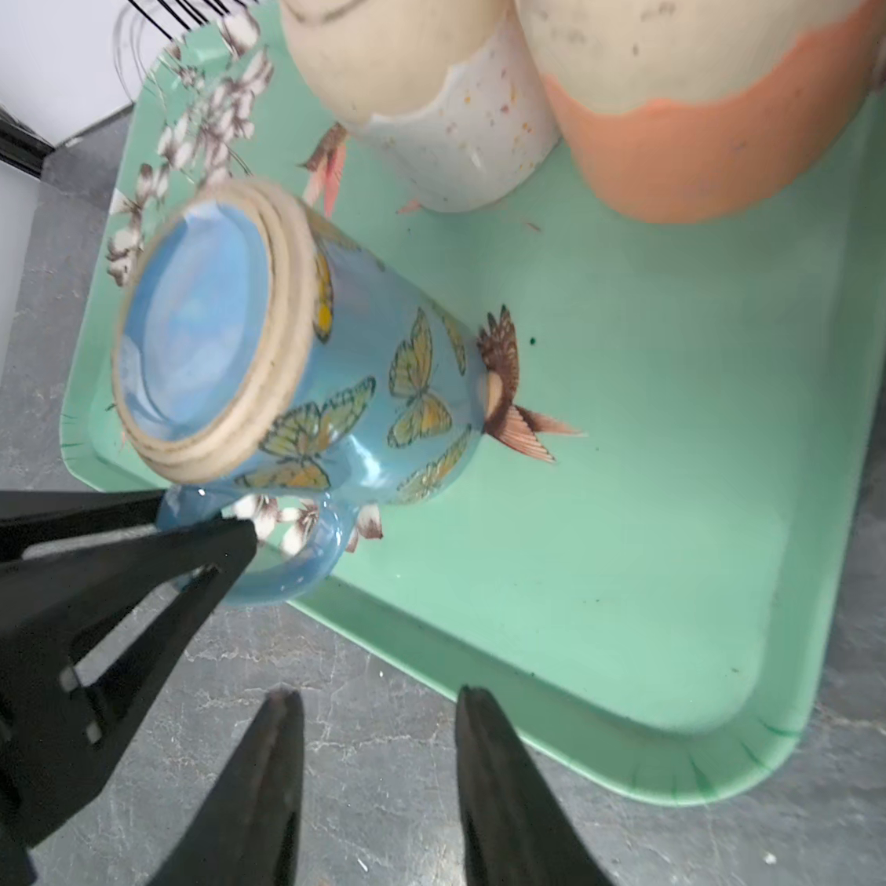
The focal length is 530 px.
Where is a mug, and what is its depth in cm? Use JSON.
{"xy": [297, 380], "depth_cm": 12.7}
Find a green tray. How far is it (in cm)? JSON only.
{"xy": [622, 585], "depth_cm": 17.9}
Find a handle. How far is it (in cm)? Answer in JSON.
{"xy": [303, 572], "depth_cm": 20.6}
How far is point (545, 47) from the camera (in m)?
0.134
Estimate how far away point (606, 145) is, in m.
0.154
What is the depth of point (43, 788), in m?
0.125
